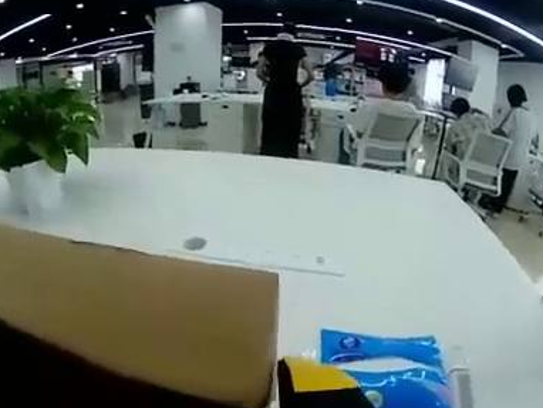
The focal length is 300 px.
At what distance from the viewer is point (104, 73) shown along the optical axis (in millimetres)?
5163

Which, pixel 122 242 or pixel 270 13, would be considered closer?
pixel 122 242

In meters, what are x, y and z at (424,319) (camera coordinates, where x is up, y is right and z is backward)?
(-0.159, 0.222, -0.366)

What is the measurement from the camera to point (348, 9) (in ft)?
16.264

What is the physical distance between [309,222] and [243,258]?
184mm

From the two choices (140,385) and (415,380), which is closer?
(140,385)

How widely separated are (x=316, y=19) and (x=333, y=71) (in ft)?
4.391

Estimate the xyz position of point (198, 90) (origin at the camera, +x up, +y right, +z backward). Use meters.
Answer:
(2.048, -1.262, -4.965)

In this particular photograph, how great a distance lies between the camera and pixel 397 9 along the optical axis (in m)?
4.240

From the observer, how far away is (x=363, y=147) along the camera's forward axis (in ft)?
7.506

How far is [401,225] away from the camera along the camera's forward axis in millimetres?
628

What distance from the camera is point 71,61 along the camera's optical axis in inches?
194.87

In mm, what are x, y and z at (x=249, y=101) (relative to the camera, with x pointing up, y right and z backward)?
(1105, -220, -3093)

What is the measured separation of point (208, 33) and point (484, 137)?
4.822 metres

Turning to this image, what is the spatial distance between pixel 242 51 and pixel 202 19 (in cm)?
118.8

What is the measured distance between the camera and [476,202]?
262.8cm

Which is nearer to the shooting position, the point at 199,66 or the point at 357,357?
the point at 357,357

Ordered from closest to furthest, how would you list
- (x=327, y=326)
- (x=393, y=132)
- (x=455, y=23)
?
(x=327, y=326) → (x=393, y=132) → (x=455, y=23)

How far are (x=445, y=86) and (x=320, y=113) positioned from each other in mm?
1525

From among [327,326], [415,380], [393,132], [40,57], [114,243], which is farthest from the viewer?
[40,57]

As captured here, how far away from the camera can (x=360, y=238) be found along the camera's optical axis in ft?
1.842

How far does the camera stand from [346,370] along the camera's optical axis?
228 mm

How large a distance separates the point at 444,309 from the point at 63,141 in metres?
0.819
